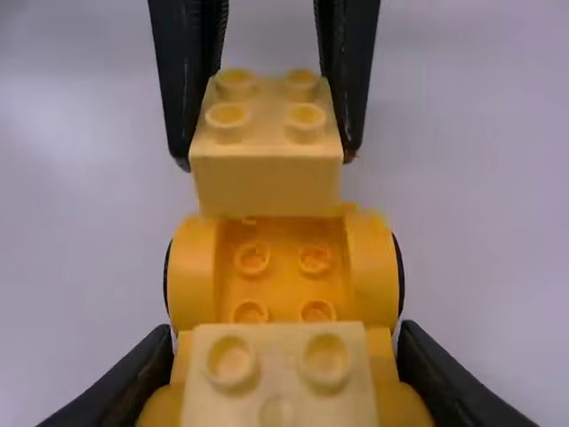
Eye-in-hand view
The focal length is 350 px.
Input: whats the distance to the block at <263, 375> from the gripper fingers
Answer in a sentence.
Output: The straight-line distance between the gripper tips and the block at <263, 375> is 4 centimetres.
